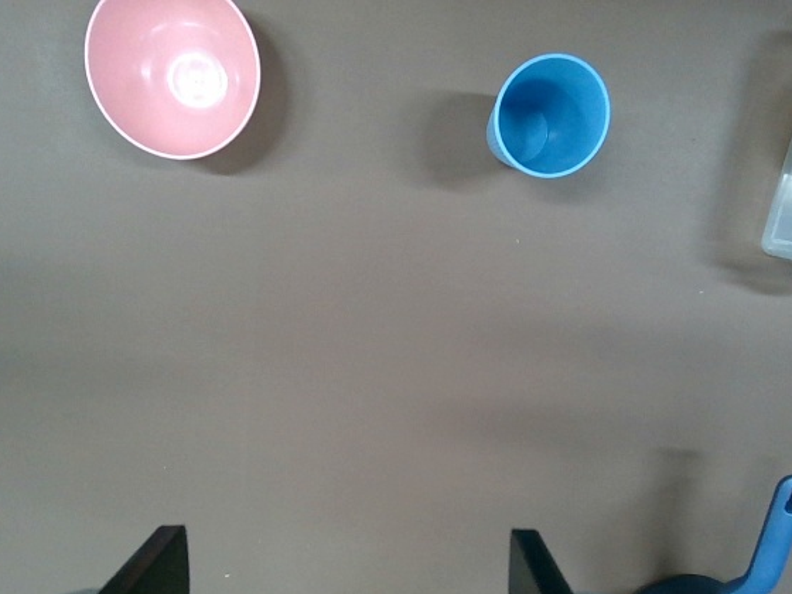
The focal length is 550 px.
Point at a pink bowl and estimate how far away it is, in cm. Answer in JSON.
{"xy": [173, 74], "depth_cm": 46.9}
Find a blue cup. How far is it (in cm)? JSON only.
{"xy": [550, 115], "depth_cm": 47.8}
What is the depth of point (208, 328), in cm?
53.7
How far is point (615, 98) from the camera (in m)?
0.490
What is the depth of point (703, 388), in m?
0.563
